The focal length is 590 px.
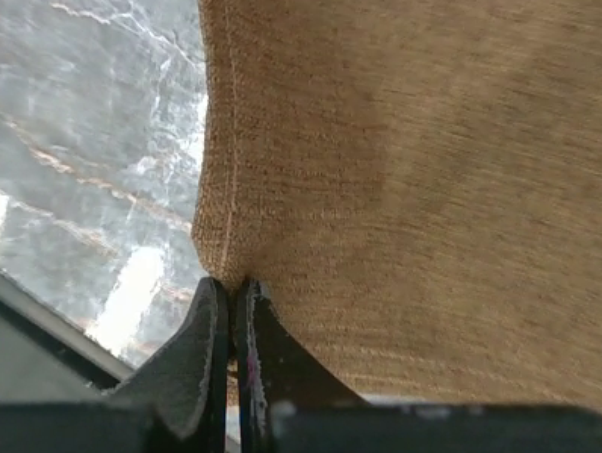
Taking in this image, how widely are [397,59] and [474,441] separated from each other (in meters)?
0.147

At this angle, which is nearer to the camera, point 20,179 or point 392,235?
point 392,235

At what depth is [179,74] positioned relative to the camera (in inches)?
7.40

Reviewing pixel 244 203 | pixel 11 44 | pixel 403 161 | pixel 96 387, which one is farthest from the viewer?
pixel 96 387

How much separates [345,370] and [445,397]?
0.035 meters

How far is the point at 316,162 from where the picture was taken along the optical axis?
169 millimetres

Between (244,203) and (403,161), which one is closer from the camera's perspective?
(244,203)

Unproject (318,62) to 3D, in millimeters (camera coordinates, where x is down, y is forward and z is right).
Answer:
(-46, 167, 5)

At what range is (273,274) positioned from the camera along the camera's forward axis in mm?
165

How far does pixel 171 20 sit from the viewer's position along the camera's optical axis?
0.595ft

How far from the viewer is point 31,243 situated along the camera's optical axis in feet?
0.766

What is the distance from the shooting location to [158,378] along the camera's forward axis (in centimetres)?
8.5

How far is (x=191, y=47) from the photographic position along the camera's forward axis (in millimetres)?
183

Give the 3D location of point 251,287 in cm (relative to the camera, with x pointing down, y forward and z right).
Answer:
(1.4, 13.5, -1.1)

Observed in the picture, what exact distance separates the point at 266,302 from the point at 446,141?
7.8 cm

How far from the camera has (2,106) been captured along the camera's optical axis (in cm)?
21.1

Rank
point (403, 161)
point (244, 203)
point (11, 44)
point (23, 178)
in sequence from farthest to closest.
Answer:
point (23, 178)
point (11, 44)
point (403, 161)
point (244, 203)

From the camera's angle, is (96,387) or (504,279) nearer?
(504,279)

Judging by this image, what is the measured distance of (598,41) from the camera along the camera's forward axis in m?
0.154

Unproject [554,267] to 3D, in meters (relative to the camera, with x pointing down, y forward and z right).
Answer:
(0.012, 0.179, 0.073)

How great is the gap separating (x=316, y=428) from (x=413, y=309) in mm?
160

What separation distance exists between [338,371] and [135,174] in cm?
9.7
